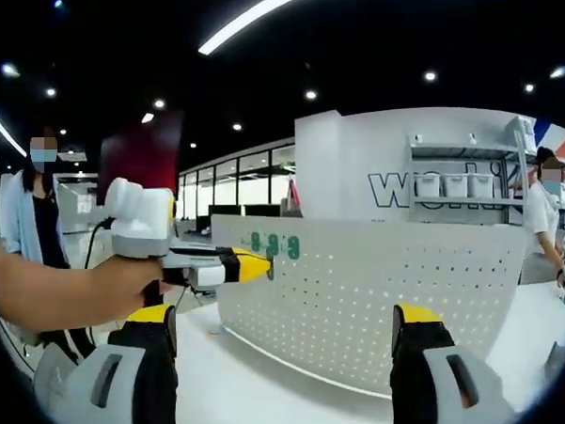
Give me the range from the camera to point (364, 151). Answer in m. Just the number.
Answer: 2.58
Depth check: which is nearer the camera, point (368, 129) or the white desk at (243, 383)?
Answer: white desk at (243, 383)
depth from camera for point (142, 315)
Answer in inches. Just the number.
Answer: 3
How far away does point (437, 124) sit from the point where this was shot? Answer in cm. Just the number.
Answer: 187
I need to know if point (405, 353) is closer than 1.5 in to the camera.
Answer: no
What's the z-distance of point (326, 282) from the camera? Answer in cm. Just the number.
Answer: 33
